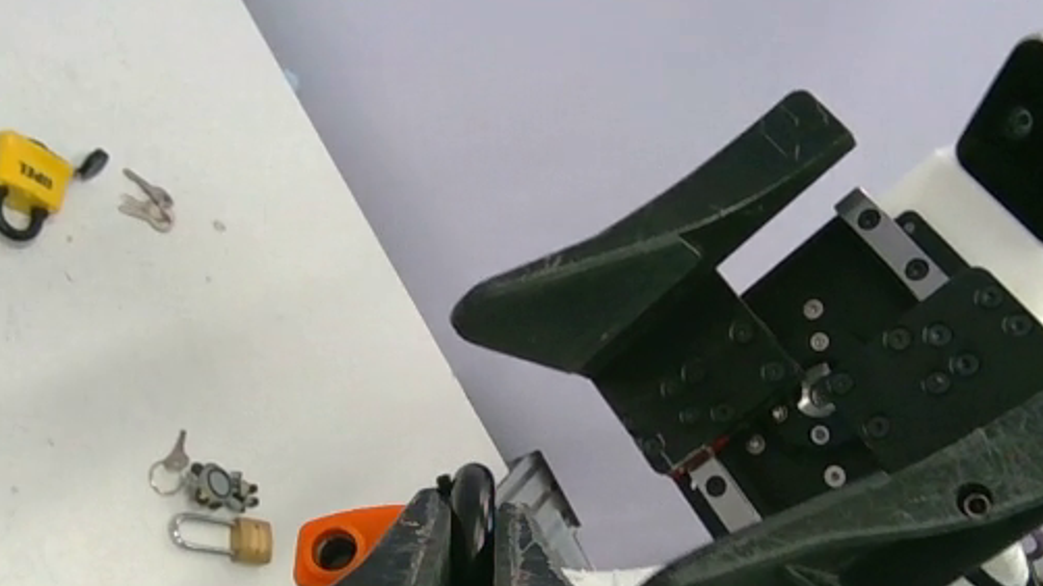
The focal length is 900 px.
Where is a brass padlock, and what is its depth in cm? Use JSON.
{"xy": [246, 547], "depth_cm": 61.2}
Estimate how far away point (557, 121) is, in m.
0.806
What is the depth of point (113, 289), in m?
0.610
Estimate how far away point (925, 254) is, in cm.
24.0
